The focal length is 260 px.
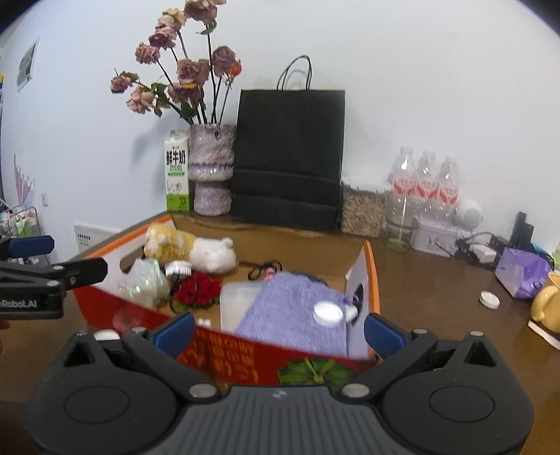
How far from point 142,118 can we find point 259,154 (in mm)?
523

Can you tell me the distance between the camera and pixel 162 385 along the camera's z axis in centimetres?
5.4

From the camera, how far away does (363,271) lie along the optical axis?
0.315m

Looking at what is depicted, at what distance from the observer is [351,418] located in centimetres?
4.6

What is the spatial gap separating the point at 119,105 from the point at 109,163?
0.239 metres

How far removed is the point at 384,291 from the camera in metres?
0.379

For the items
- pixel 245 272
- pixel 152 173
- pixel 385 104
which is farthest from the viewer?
pixel 152 173

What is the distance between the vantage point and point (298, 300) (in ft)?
0.910

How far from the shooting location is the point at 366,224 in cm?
57.8

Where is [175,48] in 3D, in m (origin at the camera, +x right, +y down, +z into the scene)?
(-0.345, -0.670, 0.605)

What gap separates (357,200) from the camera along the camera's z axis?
55.9 cm

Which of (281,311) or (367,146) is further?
(367,146)

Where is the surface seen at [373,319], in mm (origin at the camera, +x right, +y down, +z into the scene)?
(46, 33, 122)

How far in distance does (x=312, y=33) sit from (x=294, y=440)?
783 mm

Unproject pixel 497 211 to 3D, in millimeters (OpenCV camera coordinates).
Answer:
(621, -117, 550)

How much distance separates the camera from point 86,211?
38.74 inches

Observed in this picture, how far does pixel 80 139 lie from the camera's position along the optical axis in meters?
0.844

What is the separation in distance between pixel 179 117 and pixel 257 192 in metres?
0.402

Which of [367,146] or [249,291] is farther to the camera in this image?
[367,146]

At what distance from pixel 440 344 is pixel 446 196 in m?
0.610

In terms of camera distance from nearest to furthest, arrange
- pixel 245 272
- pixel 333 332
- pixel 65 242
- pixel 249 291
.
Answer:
1. pixel 333 332
2. pixel 249 291
3. pixel 245 272
4. pixel 65 242

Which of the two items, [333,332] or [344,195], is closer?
[333,332]

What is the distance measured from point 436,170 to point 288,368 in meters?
0.620
